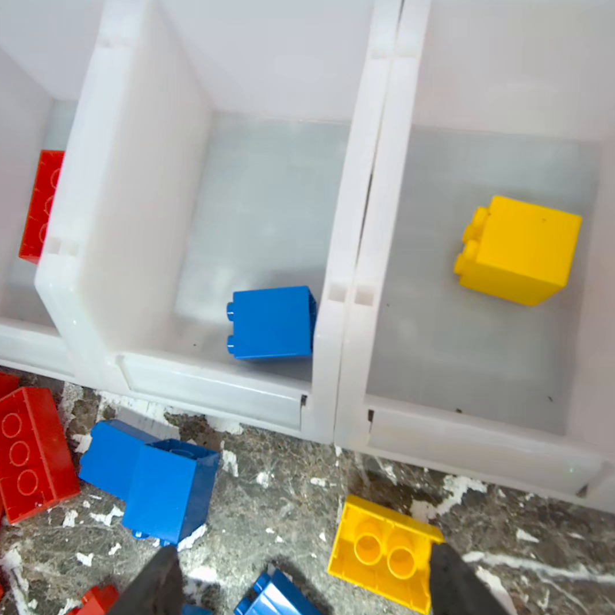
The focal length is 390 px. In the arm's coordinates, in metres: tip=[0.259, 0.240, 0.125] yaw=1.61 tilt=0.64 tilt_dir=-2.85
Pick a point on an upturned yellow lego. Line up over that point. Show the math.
Upturned yellow lego: pixel (383, 552)
Going straight down, the gripper lands at: (339, 479)
Gap right in the image ≈ 0.022 m
Gap up in the image ≈ -0.028 m
Image right, in the arm's axes = (cos(yaw), sin(yaw)) = (cos(1.61), sin(1.61)) = (-0.039, 0.999)
Image up, in the arm's axes = (-sin(yaw), cos(yaw)) = (-0.999, -0.039)
Move = gap right · image right + gap up · image up = 0.022 · (-0.039, 0.999) + (-0.028) · (-0.999, -0.039) = (0.027, 0.023) m
Goal = tip + move = (0.259, 0.240) + (0.027, 0.023) = (0.286, 0.263) m
Length of the move = √(0.027² + 0.023²) = 0.035 m
Lined up to begin with (within 0.02 m)? 0.035 ≥ 0.02, so no
